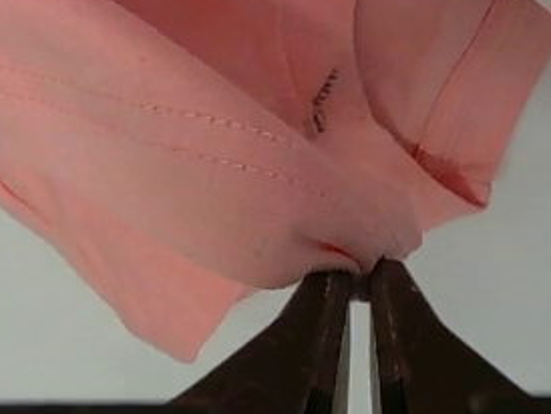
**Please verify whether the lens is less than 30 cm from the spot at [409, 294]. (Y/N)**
Y

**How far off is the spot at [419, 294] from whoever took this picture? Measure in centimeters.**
Close to 12 cm.

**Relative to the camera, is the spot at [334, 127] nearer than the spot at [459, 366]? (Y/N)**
N

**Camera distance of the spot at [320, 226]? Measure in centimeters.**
Looks like 15 cm.

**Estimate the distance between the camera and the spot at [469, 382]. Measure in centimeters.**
Depth: 8 cm.

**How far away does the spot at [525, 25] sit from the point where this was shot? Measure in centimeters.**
The camera is 23 cm from the spot at [525, 25].

